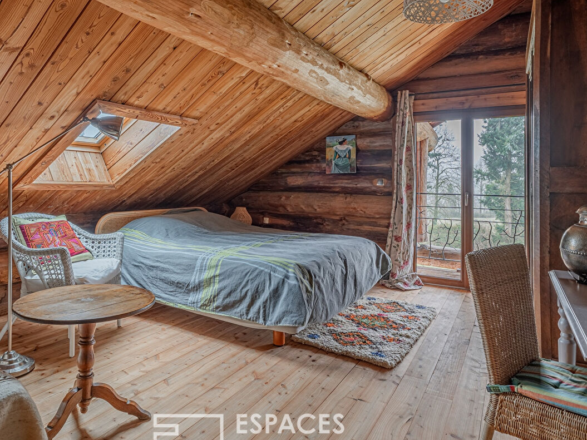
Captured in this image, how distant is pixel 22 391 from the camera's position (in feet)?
3.94

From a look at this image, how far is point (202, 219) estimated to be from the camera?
430 cm

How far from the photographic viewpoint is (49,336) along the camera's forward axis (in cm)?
284

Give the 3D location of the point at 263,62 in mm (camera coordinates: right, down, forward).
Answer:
(-195, -1004, 2443)

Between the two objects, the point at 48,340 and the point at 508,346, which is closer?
the point at 508,346

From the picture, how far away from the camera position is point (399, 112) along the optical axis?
4465mm

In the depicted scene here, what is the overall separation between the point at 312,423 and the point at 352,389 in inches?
15.9

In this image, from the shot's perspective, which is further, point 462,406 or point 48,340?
point 48,340

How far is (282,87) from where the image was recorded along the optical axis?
337cm

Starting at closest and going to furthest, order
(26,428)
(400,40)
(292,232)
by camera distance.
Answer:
(26,428)
(400,40)
(292,232)

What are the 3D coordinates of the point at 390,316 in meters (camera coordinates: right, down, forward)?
(0.79, 0.79, 3.48)

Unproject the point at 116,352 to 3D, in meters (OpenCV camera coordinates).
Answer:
(-1.18, 0.87, 2.64)

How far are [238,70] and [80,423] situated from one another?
2351 millimetres

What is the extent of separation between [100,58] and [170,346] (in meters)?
1.92

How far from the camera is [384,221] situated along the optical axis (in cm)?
480

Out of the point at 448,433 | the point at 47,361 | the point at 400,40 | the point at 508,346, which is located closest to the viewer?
the point at 508,346

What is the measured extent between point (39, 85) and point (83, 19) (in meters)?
0.51

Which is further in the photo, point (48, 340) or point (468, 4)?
point (48, 340)

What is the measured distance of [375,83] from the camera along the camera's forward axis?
4017 millimetres

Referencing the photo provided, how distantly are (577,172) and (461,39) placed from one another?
9.13ft

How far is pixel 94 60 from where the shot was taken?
2095 millimetres

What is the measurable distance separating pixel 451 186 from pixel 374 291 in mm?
1466

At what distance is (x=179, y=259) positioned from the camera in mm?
3158
